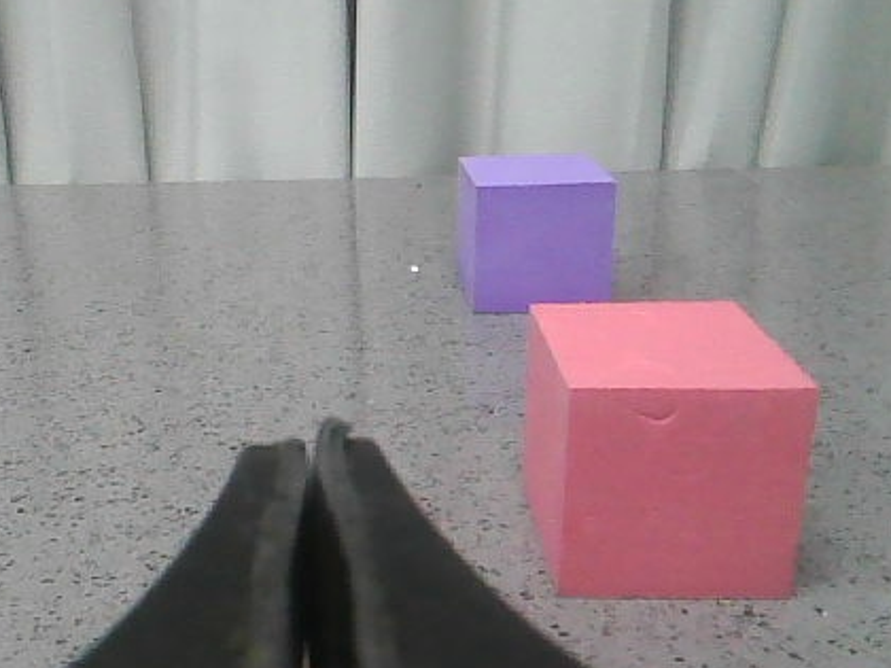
After a horizontal flip of this photo, the purple cube near [533, 215] would be on which side of the gripper: left or right?
left
Sorting objects by depth in ascending order, with depth measured from the camera, which comes first, the pink cube near [671, 412] or the purple cube near [533, 215]?
the pink cube
After a vertical cut through the gripper's center, which piece, left or right, should I keep to get rid of the purple cube near [533, 215]?
left
